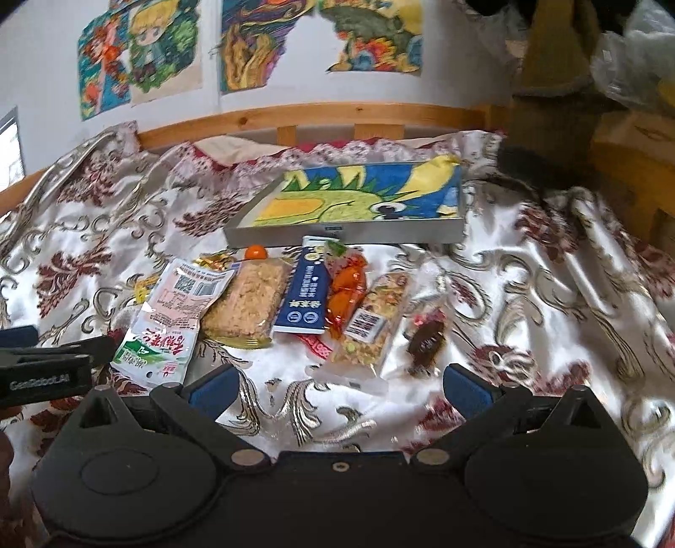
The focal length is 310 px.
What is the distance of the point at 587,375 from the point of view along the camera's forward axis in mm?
186

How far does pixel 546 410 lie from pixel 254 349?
0.810ft

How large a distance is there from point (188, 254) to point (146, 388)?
26.6 centimetres

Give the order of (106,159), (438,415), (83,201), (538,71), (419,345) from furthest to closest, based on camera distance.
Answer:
(106,159) > (83,201) > (538,71) > (419,345) > (438,415)

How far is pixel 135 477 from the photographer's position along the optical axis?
0.041 metres

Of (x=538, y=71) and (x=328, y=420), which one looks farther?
(x=538, y=71)

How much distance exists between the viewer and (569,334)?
0.250 metres

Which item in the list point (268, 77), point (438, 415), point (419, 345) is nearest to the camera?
point (438, 415)

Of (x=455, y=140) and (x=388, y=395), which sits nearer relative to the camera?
(x=388, y=395)

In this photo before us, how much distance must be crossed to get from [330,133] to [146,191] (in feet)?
1.467

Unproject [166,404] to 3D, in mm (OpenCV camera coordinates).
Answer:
(-47, 31, 72)

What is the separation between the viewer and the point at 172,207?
57.8cm

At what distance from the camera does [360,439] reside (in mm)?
190

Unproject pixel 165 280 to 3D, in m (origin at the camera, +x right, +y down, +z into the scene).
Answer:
(-0.203, -0.012, 0.324)

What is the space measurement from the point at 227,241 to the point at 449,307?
0.341 meters

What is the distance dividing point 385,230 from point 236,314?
0.673 ft

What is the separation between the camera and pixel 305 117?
0.668 metres

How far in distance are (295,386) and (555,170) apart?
0.423 metres

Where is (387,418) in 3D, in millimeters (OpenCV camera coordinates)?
(31, 86, 199)

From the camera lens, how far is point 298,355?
272 millimetres

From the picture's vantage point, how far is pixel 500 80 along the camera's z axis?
61.6cm

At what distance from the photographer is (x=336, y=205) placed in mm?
524

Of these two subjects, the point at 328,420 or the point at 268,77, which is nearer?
the point at 328,420
